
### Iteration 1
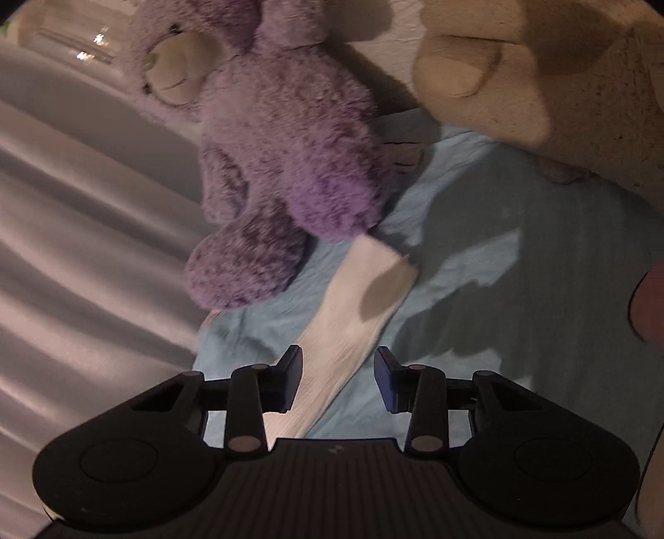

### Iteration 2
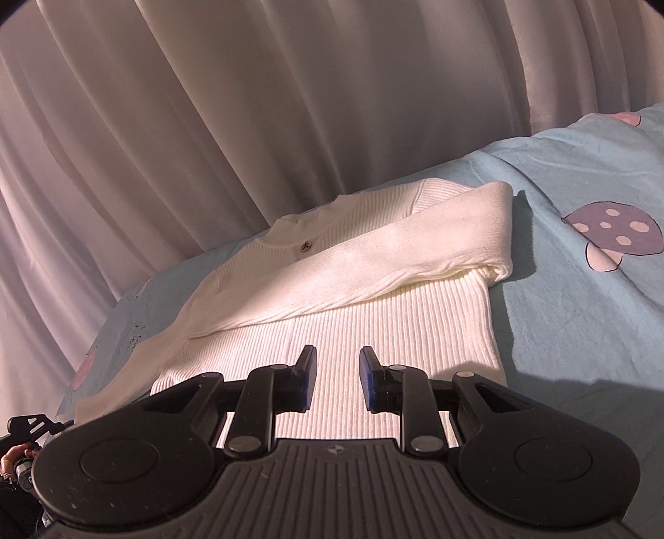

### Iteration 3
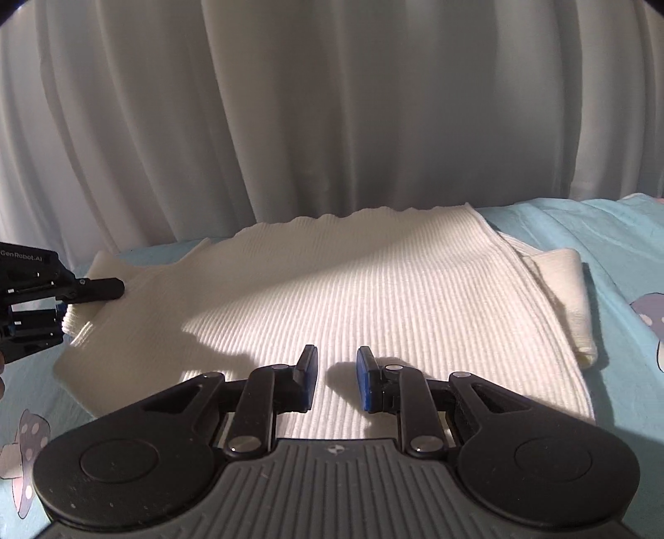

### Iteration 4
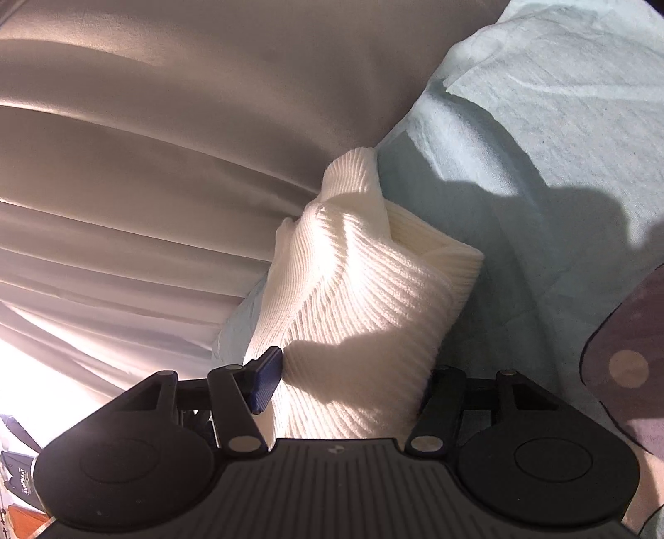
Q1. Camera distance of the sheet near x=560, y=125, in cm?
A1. 8.5 cm

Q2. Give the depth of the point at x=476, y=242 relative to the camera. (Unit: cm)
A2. 12.3 cm

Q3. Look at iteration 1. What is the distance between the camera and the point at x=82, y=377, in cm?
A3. 39.2 cm

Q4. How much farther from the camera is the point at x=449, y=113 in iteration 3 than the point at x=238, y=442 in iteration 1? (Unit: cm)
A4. 29.2 cm

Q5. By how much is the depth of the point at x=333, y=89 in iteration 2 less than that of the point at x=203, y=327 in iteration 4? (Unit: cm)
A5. 30.9 cm

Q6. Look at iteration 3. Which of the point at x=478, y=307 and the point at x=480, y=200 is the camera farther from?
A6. the point at x=480, y=200

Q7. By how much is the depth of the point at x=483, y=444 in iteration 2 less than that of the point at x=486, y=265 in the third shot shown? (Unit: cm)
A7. 15.9 cm

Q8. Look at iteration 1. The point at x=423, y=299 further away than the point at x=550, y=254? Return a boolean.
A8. true

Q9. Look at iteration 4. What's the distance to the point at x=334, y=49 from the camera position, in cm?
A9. 20.9 cm

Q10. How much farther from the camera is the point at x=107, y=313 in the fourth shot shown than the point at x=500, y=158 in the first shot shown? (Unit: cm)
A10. 46.2 cm

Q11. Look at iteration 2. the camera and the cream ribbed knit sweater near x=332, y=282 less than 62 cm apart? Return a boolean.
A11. true

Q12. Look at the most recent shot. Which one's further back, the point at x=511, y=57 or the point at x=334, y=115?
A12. the point at x=334, y=115

